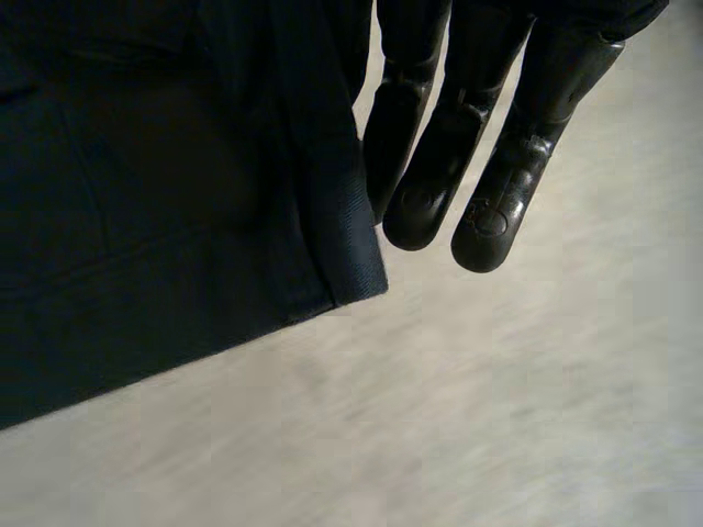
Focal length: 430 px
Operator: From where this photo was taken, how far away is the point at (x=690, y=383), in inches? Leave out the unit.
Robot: 29.8
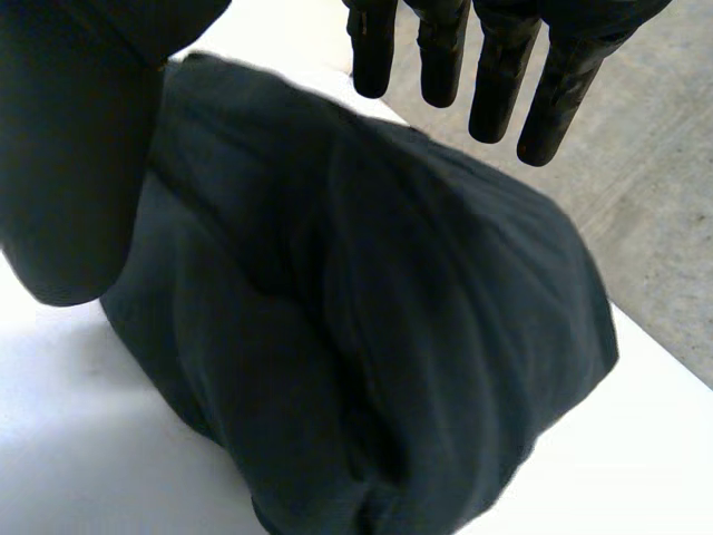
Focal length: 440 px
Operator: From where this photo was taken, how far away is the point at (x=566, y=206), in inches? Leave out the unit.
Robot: 26.3
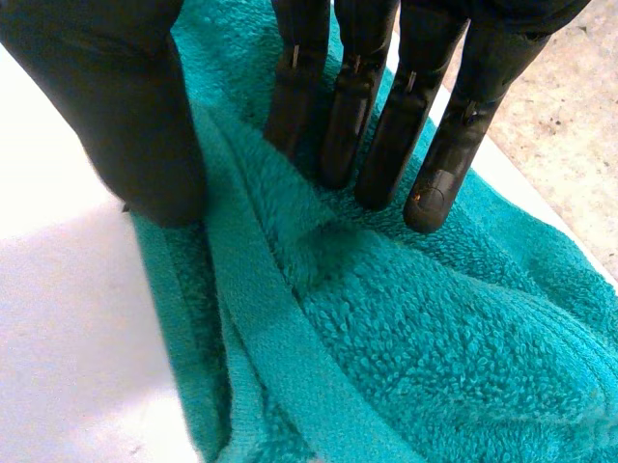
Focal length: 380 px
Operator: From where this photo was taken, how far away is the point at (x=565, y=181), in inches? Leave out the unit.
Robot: 21.1
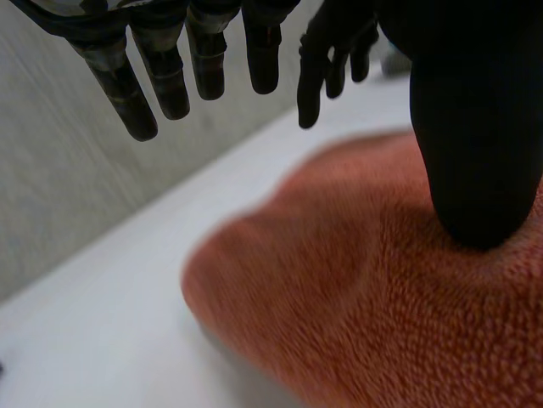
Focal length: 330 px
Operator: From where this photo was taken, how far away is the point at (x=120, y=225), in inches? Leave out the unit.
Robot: 24.4
